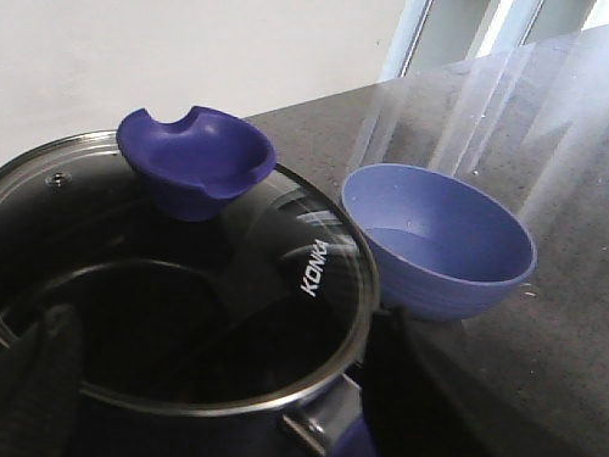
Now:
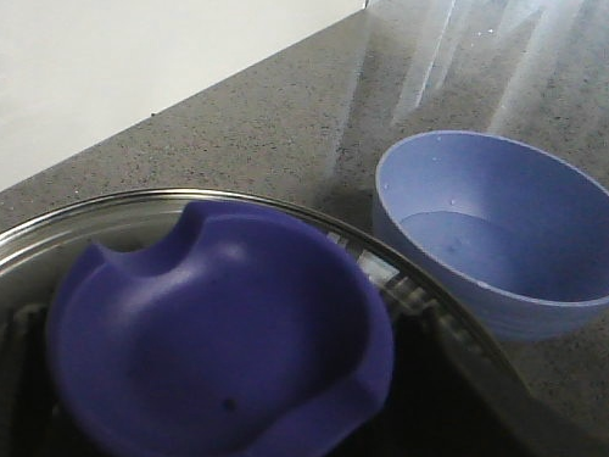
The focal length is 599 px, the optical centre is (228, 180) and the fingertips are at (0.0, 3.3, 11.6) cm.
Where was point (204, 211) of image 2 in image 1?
[199, 111]
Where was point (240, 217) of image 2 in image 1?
[217, 116]
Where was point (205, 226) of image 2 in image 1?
[199, 117]
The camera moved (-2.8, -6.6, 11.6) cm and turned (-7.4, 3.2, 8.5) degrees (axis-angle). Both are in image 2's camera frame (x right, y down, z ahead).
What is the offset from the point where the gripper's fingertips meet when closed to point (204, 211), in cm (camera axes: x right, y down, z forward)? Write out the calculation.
Same point in image 1: (199, 111)
Lens distortion: small
With the camera's turn undone = (199, 111) rotated by (7.4, -3.2, -8.5) degrees = (148, 38)
Shift in y = 38 - 211 = -173 px
Pixels from centre = 38 - 180 = -142 px
Depth = (focal length * move down - pixels from centre * move ahead) / shift = (599 * (-6.6) - (-142) * 11.6) / (-173) = (-3953.4 - (-1647.2)) / (-173) = -2306.2 / (-173) = 13.3 cm
Right of the camera = (x - centre x) * depth / focal length = (204 - 228) * 13.3 / 599 = -0.5 cm
Down from the camera = (y - centre y) * depth / focal length = (211 - 180) * 13.3 / 599 = 0.7 cm
From the fingertips = (right, down, depth) - fingertips = (-0.5, 0.7, 13.3) - (0.0, 3.3, 11.6) = (-0.5, -2.6, 1.7) cm
Between the fingers? no
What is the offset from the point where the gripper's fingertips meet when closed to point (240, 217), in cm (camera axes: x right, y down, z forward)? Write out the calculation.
Same point in image 1: (217, 116)
Lens distortion: small
With the camera's turn undone = (217, 116) rotated by (7.4, -3.2, -8.5) degrees = (167, 41)
Shift in y = 41 - 217 = -176 px
Pixels from centre = 41 - 180 = -139 px
Depth = (focal length * move down - pixels from centre * move ahead) / shift = (599 * (-6.6) - (-139) * 11.6) / (-176) = (-3953.4 - (-1612.4)) / (-176) = -2341 / (-176) = 13.3 cm
Right of the camera = (x - centre x) * depth / focal length = (240 - 228) * 13.3 / 599 = 0.3 cm
Down from the camera = (y - centre y) * depth / focal length = (217 - 180) * 13.3 / 599 = 0.8 cm
From the fingertips = (right, down, depth) - fingertips = (0.3, 0.8, 13.3) - (0.0, 3.3, 11.6) = (0.3, -2.5, 1.7) cm
Between the fingers? no
